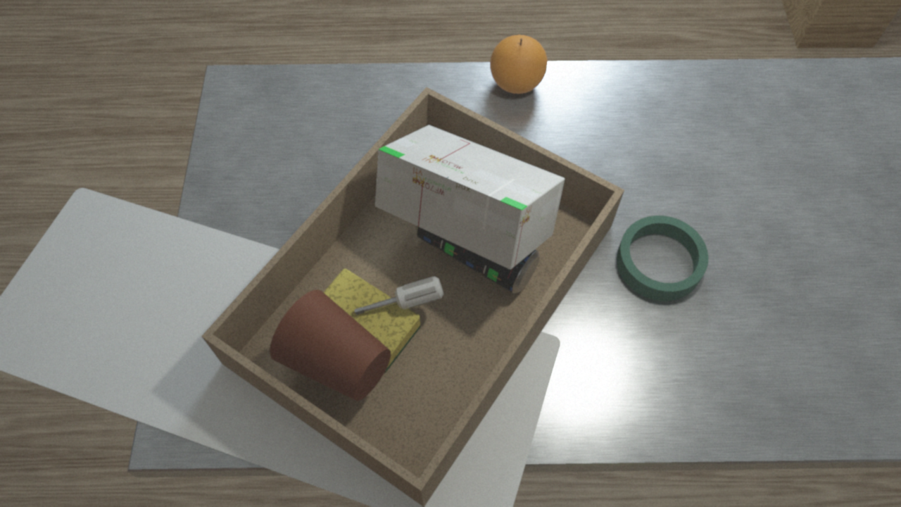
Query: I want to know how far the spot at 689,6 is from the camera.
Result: The spot at 689,6 appears at a camera distance of 2240 mm.
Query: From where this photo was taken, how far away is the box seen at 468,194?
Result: Along the camera's viewing axis, the box seen at 468,194 is 719 mm out.
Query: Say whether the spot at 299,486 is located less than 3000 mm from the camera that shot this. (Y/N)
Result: Y
